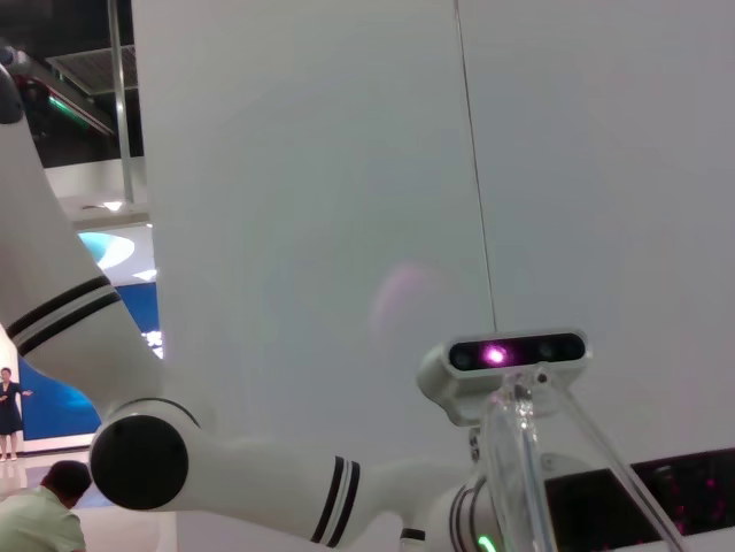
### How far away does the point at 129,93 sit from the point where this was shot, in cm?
Roughly 517.3 centimeters.

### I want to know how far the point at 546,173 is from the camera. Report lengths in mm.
Roughly 755 millimeters.

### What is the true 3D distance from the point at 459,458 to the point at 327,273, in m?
Roughly 0.248 meters.

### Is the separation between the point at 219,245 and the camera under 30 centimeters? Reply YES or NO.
NO.

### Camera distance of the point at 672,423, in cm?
Roughly 73.2 centimeters.

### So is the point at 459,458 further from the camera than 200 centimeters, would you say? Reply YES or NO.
NO.

